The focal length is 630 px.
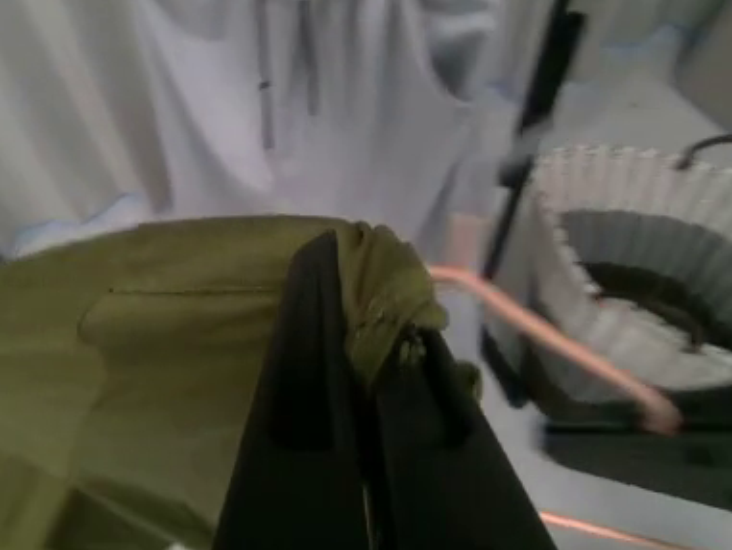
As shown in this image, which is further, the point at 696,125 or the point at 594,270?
the point at 696,125

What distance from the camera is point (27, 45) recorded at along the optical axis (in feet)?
3.681

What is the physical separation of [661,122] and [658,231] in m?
0.750

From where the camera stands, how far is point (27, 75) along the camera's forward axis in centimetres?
116.2

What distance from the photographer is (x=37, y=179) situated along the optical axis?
1.376m

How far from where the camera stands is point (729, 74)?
173.0 centimetres

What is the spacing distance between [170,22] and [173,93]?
10.1cm

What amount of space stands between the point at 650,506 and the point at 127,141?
1.292m

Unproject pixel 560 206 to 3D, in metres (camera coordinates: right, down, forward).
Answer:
(0.344, -0.123, 1.166)

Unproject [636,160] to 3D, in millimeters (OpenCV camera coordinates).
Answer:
(434, -186, 1063)

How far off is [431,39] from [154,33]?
34.2 cm

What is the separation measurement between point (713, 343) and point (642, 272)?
0.592 feet

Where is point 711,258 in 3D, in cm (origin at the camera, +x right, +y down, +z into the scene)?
(60.7, -2.9, 117.8)

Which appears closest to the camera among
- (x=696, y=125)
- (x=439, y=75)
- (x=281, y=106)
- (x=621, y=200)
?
(x=439, y=75)

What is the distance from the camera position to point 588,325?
3.109 feet

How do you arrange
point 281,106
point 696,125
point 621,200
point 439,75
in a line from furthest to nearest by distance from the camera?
point 696,125, point 621,200, point 281,106, point 439,75

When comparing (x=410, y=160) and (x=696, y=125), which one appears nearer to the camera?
(x=410, y=160)

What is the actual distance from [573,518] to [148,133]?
1178mm

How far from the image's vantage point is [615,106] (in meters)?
1.810

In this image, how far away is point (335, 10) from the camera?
0.536 metres

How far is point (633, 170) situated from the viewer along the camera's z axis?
108.4 centimetres

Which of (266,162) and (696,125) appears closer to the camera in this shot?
(266,162)

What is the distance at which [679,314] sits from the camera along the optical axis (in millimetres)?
1282
